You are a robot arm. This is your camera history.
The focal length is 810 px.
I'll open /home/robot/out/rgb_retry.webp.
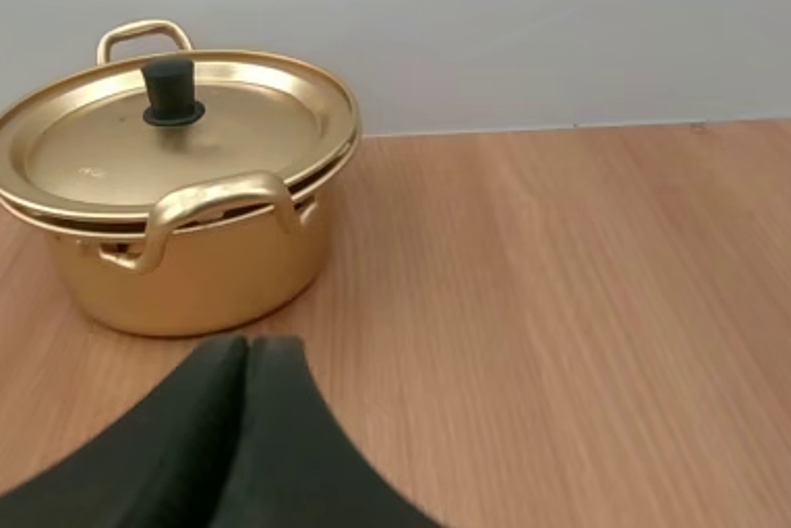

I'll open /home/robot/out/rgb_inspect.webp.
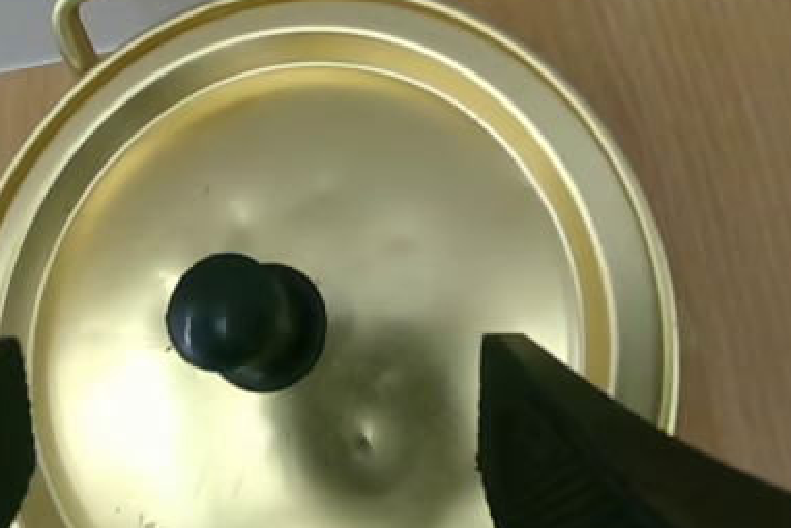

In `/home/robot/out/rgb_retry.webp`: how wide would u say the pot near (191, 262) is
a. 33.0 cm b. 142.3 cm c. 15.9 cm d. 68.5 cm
c
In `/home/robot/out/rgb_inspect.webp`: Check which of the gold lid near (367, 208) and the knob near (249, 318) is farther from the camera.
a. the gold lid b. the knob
a
